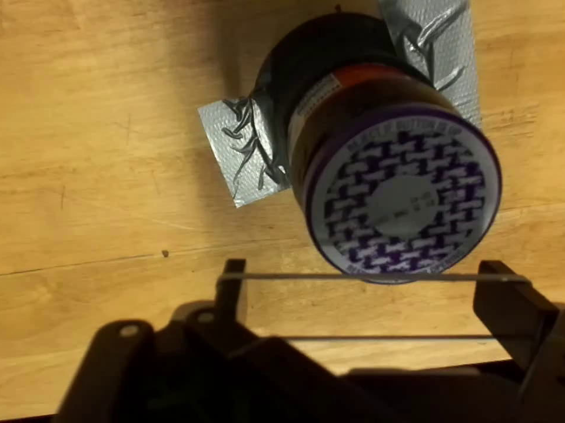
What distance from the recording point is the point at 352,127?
12.7cm

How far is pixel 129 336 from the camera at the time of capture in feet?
0.338

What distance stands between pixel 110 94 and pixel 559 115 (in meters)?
0.273

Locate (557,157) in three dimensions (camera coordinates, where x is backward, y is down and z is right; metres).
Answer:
(-0.283, -0.035, 0.179)

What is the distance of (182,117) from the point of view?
0.857 feet

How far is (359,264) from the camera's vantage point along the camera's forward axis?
14.9 centimetres

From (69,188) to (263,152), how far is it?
129mm

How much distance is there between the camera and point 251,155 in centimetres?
27.1

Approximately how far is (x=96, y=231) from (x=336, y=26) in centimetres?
20.4

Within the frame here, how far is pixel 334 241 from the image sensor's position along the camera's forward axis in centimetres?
14.4

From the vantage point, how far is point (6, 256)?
30.3cm

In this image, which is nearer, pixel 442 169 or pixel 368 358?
pixel 442 169

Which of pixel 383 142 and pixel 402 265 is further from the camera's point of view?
pixel 402 265

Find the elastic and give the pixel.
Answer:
[298, 276]

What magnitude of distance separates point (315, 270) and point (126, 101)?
0.171 metres

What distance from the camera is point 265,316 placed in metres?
0.340

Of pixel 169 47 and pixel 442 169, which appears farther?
pixel 169 47

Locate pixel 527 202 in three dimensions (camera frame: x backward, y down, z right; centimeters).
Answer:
(-29.8, -0.6, 16.9)
